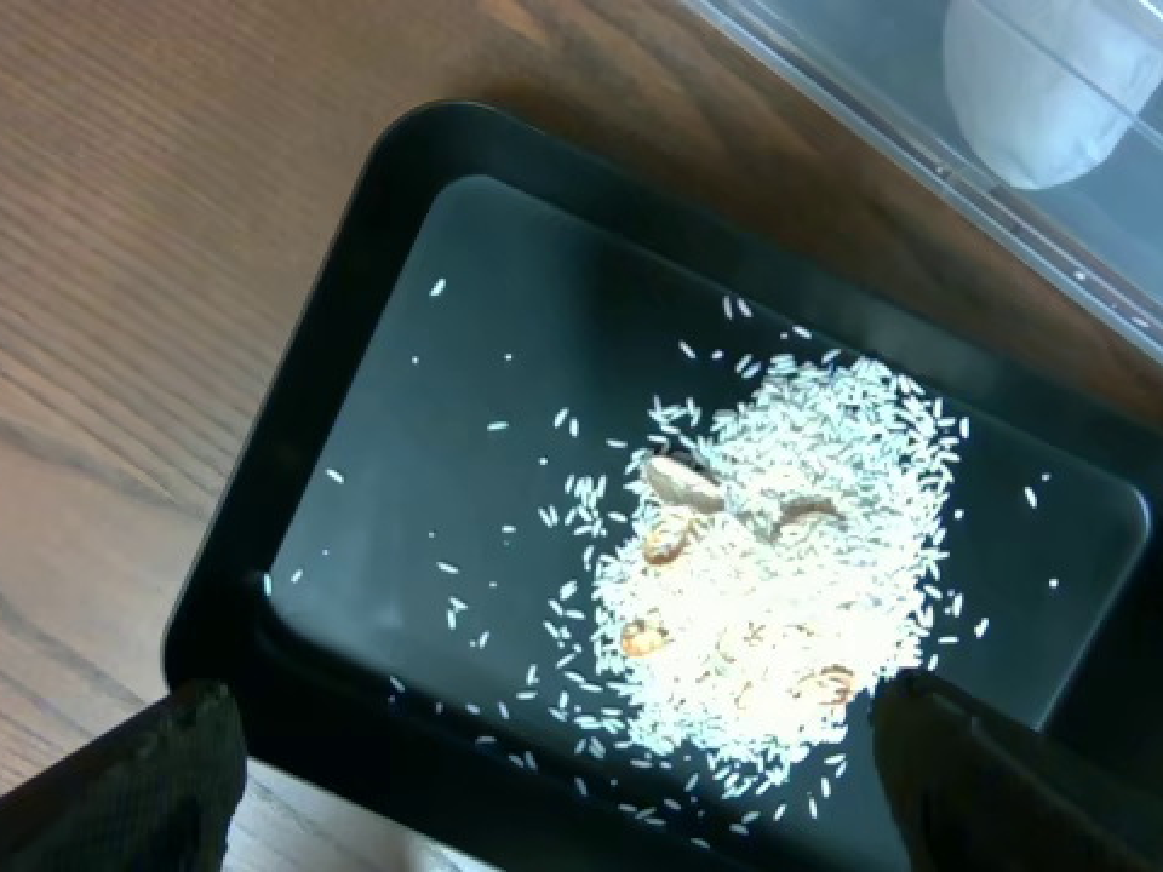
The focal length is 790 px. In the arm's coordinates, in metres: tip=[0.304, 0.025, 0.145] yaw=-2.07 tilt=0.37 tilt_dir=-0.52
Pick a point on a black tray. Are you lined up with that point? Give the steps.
Black tray: at (585, 267)
Where the gripper would land: (544, 505)
Offset right in the image ≈ 0.012 m
Offset up in the image ≈ 0.074 m
Image right, in the arm's axes = (cos(yaw), sin(yaw)) = (cos(-2.07), sin(-2.07)) = (-0.479, -0.878)
Image up, in the arm's axes = (-sin(yaw), cos(yaw)) = (0.878, -0.479)
Move = offset right × image right + offset up × image up = 0.012 × (-0.479, -0.878) + 0.074 × (0.878, -0.479) = (0.059, -0.046) m
New position = tip + move = (0.304, 0.025) + (0.059, -0.046) = (0.363, -0.021) m
Length of the move = √(0.059² + (-0.046)²) = 0.075 m
Lined up (within 0.02 m)? 0.075 ≥ 0.02, so no
